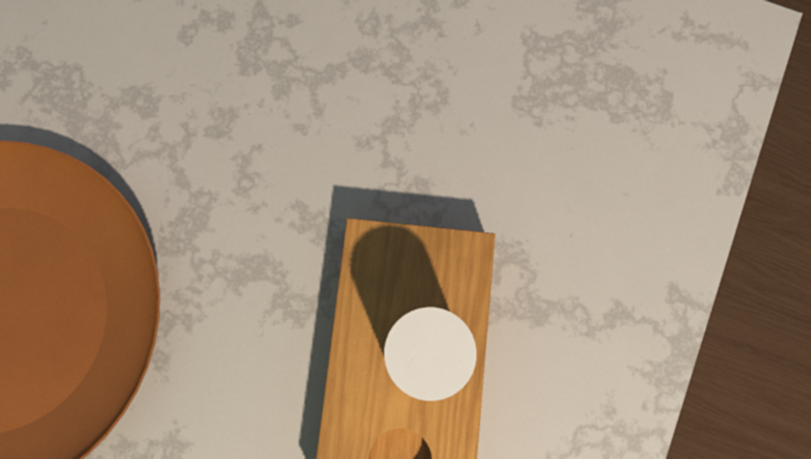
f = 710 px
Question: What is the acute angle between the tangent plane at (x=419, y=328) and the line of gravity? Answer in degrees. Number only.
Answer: 90

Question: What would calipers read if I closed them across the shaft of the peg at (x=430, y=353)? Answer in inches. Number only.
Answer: 1.6

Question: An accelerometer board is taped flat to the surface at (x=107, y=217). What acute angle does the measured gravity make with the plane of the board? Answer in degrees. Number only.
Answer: 67

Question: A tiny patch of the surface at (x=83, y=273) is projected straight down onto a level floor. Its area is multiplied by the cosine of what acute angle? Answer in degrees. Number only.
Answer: 0

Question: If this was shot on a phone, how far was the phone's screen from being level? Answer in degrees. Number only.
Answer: 12

